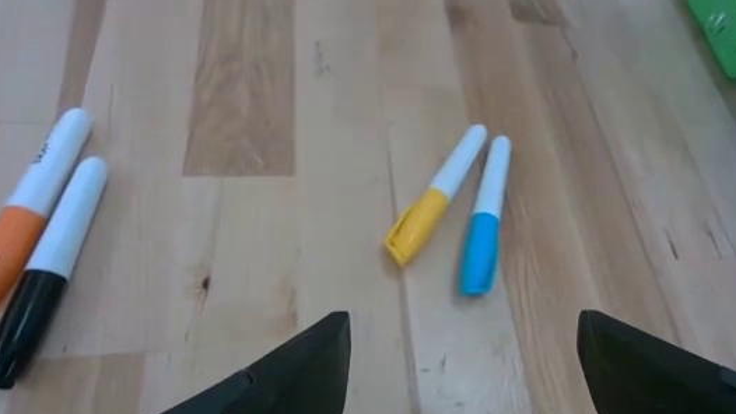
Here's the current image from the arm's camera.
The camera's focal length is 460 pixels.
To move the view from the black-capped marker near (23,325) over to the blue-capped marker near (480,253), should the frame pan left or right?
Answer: right
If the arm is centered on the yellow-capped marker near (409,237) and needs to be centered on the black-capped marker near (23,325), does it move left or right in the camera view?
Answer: left
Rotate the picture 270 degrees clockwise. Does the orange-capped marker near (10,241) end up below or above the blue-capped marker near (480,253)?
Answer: below
